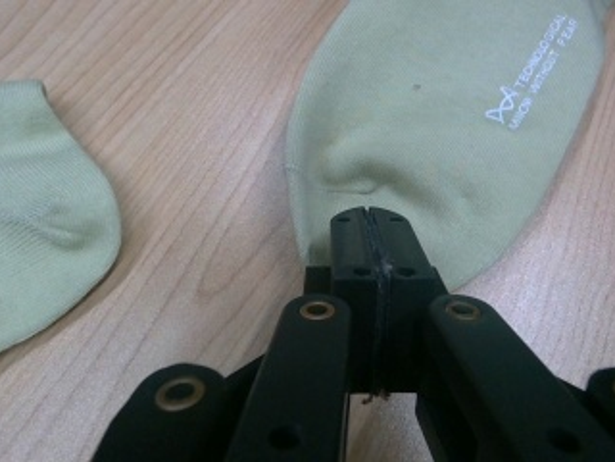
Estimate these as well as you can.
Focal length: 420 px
depth of the spot at pixel (x=475, y=126)
A. 5.9 cm
B. 3.1 cm
C. 11.1 cm
C
How far does the camera sit from the spot at pixel (x=592, y=162)?
A. 27.1 cm
B. 12.5 cm
B
which is nearer, the spot at pixel (x=437, y=25) or the spot at pixel (x=606, y=29)
A. the spot at pixel (x=606, y=29)
B. the spot at pixel (x=437, y=25)
B
Work out how far the spot at pixel (x=437, y=25) is from the spot at pixel (x=592, y=162).
A. 1.3 cm
B. 0.6 cm
C. 6.4 cm
D. 2.9 cm
C
What is the depth value of the spot at pixel (x=112, y=280)?
A. 5.2 cm
B. 24.1 cm
C. 11.2 cm
D. 2.4 cm
C
